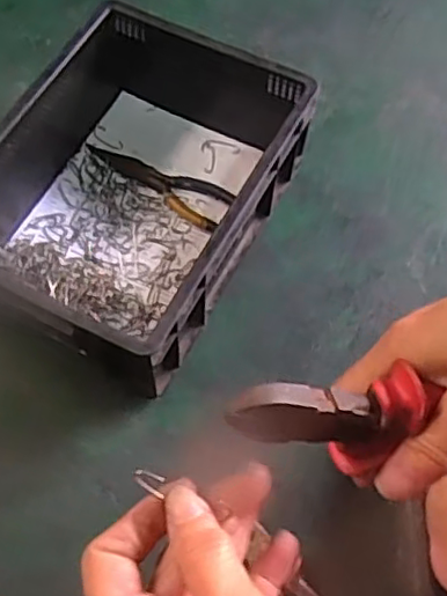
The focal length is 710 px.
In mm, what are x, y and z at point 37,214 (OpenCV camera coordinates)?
(-197, -88, 758)

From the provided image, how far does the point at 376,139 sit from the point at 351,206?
0.332 feet

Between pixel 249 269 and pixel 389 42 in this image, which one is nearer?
pixel 249 269

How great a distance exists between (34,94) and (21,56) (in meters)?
0.201

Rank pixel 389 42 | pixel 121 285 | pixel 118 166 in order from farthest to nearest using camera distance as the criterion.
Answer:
pixel 389 42 > pixel 118 166 > pixel 121 285

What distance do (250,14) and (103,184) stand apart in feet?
0.957

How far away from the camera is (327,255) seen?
74.5 centimetres

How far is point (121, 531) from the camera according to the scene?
0.794 feet

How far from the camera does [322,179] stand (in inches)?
30.91

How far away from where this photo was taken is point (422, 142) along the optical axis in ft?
2.696

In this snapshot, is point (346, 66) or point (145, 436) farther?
point (346, 66)

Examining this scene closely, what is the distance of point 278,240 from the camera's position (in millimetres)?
746

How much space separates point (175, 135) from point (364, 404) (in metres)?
0.612

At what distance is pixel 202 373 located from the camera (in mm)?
659

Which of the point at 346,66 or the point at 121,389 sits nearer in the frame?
the point at 121,389

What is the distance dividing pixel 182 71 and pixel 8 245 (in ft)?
0.874

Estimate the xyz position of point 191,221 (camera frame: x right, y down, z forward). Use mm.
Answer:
(-34, -80, 754)

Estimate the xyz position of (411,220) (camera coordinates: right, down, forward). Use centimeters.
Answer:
(20.1, -8.2, 77.0)

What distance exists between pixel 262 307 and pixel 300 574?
25.7cm

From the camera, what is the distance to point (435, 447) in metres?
0.267

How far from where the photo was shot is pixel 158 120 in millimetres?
828

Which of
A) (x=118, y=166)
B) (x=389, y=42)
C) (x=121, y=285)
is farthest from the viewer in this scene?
(x=389, y=42)

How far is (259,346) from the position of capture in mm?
679
